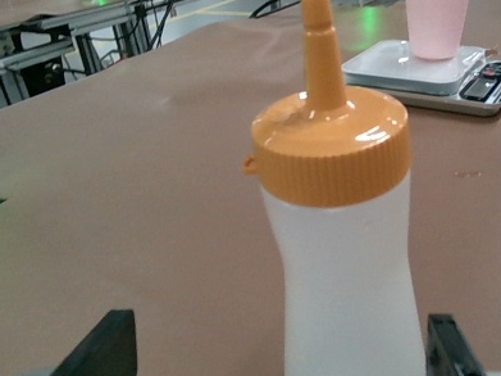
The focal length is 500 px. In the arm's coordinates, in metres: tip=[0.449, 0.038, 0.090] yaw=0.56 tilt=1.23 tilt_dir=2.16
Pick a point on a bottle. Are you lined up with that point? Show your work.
Bottle: at (341, 268)
Spot straight below the gripper: below the image
Offset right in the image ≈ 0.020 m
Offset up in the image ≈ 0.006 m
Image right, in the arm's axes = (cos(yaw), sin(yaw)) = (cos(0.56), sin(0.56)) = (0.847, 0.531)
Image up, in the arm's axes = (-sin(yaw), cos(yaw)) = (-0.531, 0.847)
Move = offset right × image right + offset up × image up = 0.020 × (0.847, 0.531) + 0.006 × (-0.531, 0.847) = (0.014, 0.016) m
Target = tip + move = (0.449, 0.038) + (0.014, 0.016) = (0.463, 0.054) m
Distance to move = √(0.014² + 0.016²) = 0.021 m
Lined up (within 0.02 m)? 0.021 ≥ 0.02, so no
